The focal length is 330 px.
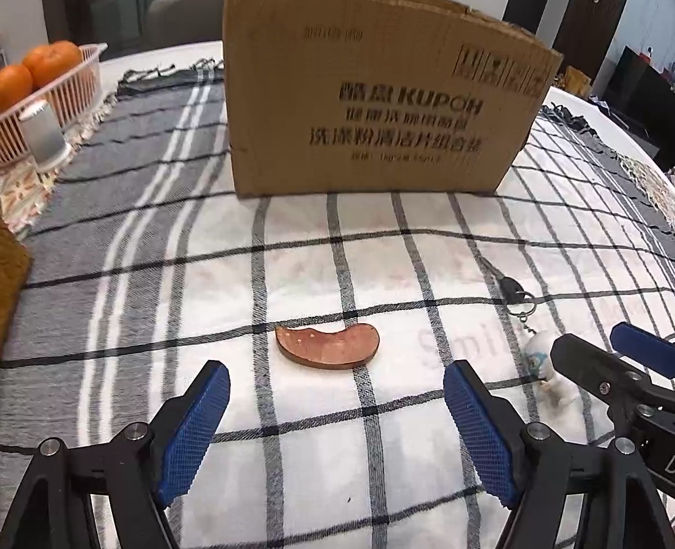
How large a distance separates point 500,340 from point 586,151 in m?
0.47

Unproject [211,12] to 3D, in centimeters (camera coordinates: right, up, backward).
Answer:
(-25.0, 52.4, -47.6)

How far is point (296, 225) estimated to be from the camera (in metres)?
0.23

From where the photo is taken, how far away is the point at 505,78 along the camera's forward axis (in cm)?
17.8

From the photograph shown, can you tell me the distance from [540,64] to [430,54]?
8.9 centimetres

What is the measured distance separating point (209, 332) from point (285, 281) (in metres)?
0.06

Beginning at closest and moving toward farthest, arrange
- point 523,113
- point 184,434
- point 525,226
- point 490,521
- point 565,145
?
point 184,434, point 490,521, point 523,113, point 525,226, point 565,145

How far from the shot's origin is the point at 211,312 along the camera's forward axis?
0.602 ft

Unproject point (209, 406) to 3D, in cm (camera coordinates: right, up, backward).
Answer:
(-4.1, -4.2, -9.5)

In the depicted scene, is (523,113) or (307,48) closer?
(307,48)

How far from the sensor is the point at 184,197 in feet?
0.77

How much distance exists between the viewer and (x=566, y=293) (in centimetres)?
22.7

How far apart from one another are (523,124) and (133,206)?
0.32m

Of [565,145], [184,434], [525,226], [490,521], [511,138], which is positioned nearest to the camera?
[184,434]

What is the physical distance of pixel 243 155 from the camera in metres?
0.20

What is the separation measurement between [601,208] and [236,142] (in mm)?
422

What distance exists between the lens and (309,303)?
0.20 m

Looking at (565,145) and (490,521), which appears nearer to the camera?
(490,521)

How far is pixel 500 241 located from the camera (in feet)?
0.81

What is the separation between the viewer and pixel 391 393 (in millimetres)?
168

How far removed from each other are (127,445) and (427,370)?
15.6 cm

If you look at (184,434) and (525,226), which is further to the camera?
(525,226)

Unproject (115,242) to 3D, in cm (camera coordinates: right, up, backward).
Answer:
(-16.1, 2.3, -20.3)
